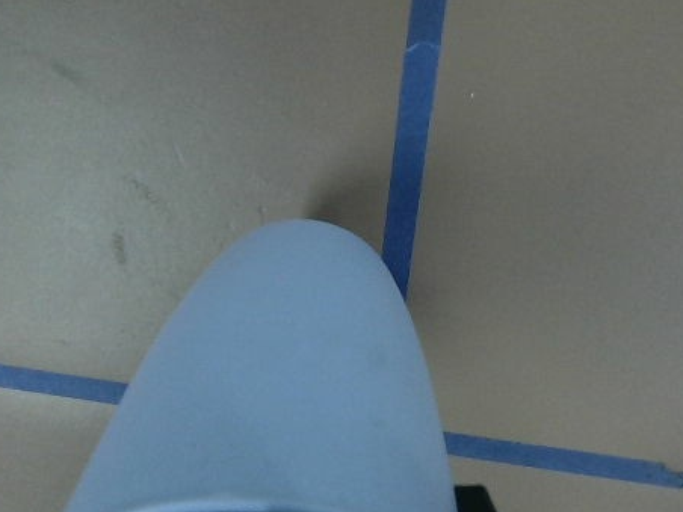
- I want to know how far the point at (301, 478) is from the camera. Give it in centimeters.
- ~11.4 centimeters.
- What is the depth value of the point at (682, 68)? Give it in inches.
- ~7.7 inches.
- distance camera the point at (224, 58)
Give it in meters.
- ~0.215 meters.
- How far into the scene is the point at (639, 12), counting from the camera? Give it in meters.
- ~0.193 meters.
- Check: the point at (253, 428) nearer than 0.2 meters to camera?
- Yes.
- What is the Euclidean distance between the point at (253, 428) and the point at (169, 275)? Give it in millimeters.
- ~131 millimeters.
